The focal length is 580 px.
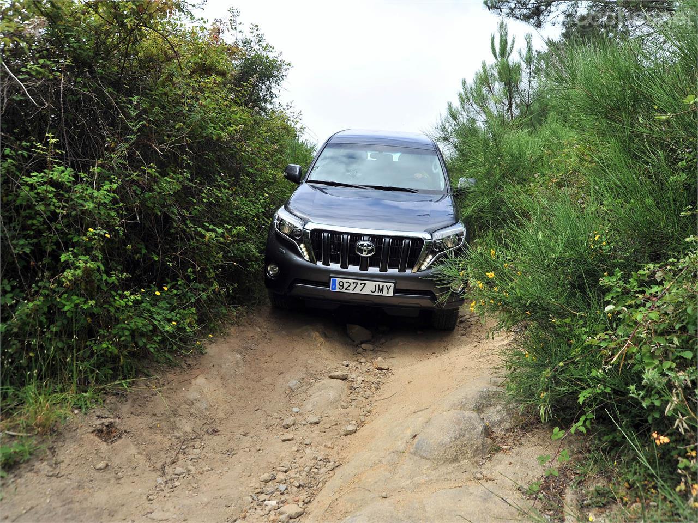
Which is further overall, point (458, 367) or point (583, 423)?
point (458, 367)

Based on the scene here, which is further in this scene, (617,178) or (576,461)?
(617,178)

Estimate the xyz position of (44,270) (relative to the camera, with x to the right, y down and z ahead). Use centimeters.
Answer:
(-205, 6, 389)

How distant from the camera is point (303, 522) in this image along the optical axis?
3053 mm

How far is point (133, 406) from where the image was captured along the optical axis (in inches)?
154

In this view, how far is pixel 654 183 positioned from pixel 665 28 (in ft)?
3.30

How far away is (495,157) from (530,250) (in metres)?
4.85

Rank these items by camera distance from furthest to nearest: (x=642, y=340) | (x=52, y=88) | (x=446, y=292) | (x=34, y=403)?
(x=446, y=292) > (x=52, y=88) > (x=34, y=403) > (x=642, y=340)

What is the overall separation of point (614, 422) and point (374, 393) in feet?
7.12

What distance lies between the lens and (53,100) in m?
4.18

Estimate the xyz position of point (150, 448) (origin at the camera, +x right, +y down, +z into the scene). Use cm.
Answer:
(-126, 119, 367)

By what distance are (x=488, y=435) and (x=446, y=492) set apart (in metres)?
0.58

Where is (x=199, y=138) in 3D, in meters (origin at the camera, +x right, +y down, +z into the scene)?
(-1.37, -1.13, 5.30)

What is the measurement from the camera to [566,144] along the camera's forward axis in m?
6.14

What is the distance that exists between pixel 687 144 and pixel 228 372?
11.9 ft

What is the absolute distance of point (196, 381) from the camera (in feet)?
14.6

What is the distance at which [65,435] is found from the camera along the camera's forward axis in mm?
3377

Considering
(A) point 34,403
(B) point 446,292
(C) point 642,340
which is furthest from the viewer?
(B) point 446,292

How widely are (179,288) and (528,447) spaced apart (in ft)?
9.87

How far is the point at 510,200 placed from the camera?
6.97 metres

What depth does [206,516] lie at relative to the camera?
3.14 meters

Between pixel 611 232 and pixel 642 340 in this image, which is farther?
pixel 611 232

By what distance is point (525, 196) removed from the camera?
4359 millimetres
